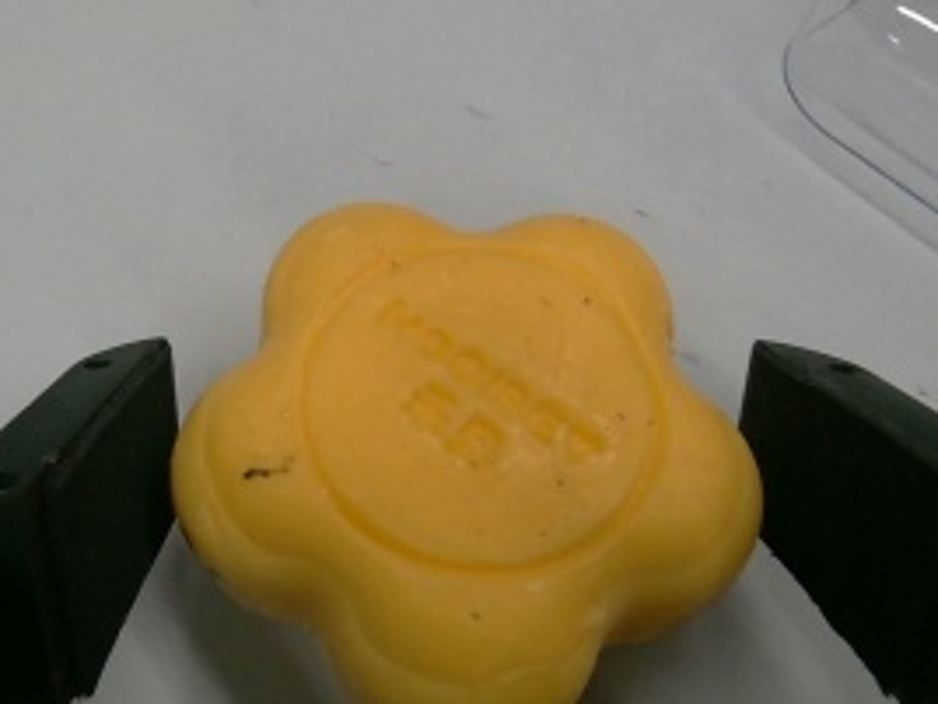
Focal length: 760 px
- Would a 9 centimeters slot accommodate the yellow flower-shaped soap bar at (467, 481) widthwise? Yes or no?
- yes
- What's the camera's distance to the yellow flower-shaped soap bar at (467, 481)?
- roughly 7.5 centimeters
